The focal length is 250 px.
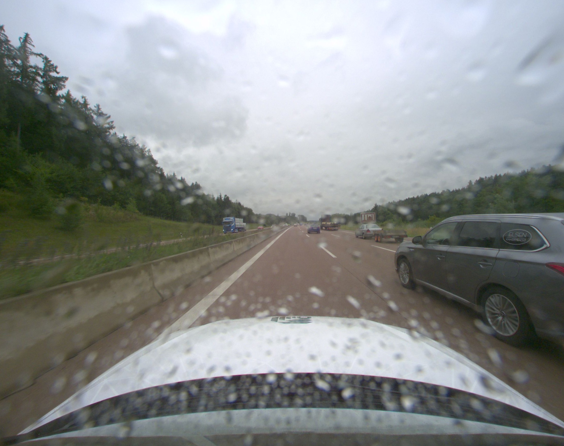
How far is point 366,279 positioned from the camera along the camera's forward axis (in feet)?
22.0

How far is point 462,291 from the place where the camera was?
12.4 feet

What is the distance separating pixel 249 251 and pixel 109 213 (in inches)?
1758

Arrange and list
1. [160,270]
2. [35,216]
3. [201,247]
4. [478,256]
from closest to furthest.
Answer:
[478,256] < [160,270] < [201,247] < [35,216]

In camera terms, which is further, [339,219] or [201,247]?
[339,219]

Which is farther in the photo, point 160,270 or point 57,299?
point 160,270

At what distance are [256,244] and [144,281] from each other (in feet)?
43.9

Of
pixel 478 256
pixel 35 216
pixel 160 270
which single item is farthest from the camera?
pixel 35 216

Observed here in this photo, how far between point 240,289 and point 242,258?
17.7 ft

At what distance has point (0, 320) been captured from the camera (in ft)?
8.15

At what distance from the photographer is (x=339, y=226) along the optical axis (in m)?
49.5

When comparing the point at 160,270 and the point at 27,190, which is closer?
the point at 160,270

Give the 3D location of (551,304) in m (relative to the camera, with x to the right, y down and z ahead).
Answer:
(2.76, 0.82, 2.47)

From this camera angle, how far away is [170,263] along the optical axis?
590 cm

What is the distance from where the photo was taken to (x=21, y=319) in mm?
2671

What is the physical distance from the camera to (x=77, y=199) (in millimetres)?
47728

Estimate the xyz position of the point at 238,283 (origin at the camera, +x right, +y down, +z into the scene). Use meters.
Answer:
(-1.10, 1.55, 6.39)

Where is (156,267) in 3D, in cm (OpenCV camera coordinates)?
(-264, 93, 527)

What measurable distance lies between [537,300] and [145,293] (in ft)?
19.1

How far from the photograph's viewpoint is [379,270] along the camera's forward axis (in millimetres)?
7764

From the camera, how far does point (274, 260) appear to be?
10.6 metres

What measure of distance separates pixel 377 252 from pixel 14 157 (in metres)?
55.5

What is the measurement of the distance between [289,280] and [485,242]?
4437 millimetres
